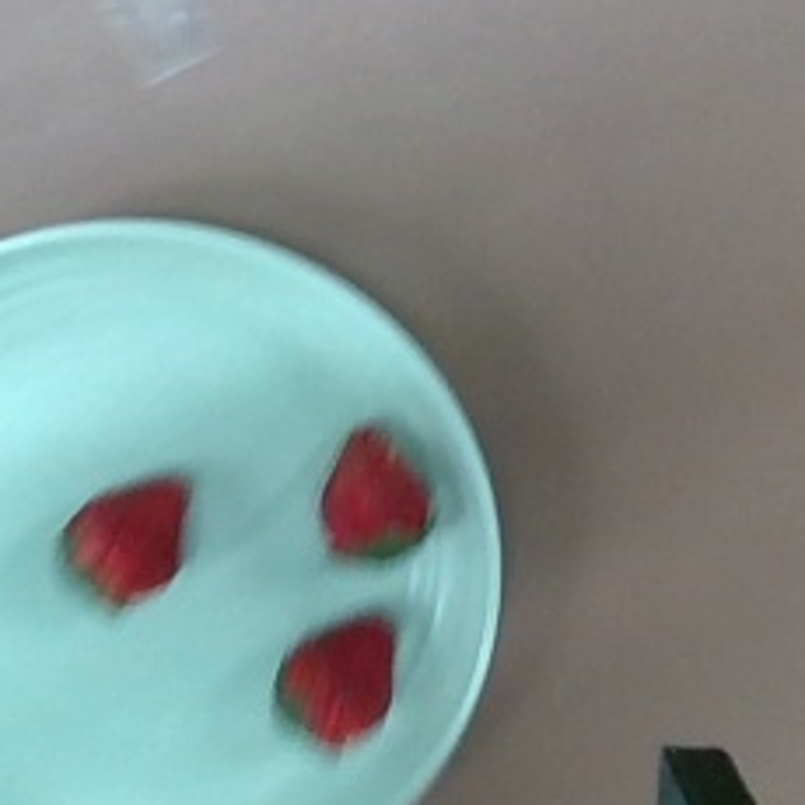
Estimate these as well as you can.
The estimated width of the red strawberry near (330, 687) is 1.2 inches.
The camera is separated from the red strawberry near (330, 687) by 14.4 inches.
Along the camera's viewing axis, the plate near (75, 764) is 15.1 inches out.
